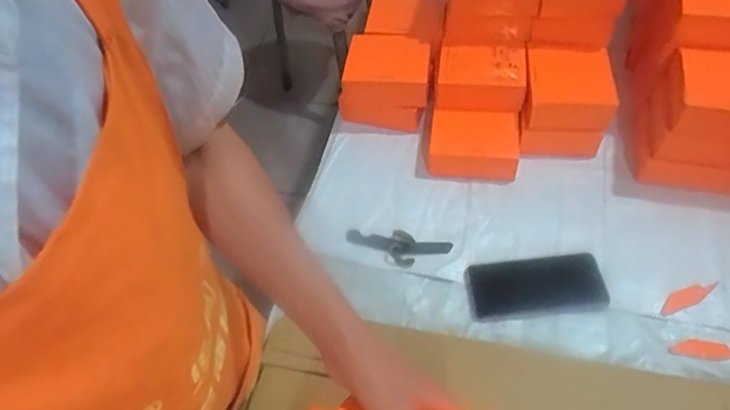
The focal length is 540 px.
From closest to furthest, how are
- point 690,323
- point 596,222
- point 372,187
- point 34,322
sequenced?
point 34,322 < point 690,323 < point 596,222 < point 372,187

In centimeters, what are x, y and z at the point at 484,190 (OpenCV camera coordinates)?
(17.5, -2.1, 79.0)

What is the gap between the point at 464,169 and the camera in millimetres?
806

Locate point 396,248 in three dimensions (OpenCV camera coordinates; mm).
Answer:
(43, 60, 741)

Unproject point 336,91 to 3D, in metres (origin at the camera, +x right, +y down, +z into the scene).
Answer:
(-0.104, -0.413, 1.956)

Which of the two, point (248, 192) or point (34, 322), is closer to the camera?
point (34, 322)

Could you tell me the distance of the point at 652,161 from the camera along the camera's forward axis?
0.768 metres

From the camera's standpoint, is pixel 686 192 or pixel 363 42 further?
pixel 363 42

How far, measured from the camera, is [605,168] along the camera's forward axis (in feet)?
2.633

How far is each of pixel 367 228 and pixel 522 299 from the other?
23.3 cm

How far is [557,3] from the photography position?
765mm

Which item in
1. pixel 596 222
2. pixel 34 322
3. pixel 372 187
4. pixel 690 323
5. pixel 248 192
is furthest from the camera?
pixel 372 187

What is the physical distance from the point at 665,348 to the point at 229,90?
0.565 m

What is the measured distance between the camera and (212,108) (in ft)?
1.241

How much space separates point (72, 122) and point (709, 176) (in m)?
0.798

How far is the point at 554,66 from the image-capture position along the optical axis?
32.26 inches

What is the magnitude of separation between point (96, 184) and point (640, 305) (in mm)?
652

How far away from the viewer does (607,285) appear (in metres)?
0.690

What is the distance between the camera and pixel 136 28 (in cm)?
26.1

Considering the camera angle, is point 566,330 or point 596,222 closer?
point 566,330

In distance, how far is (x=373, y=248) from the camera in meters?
0.748

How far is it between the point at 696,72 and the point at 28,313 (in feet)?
2.522

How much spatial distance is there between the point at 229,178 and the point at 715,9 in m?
0.678
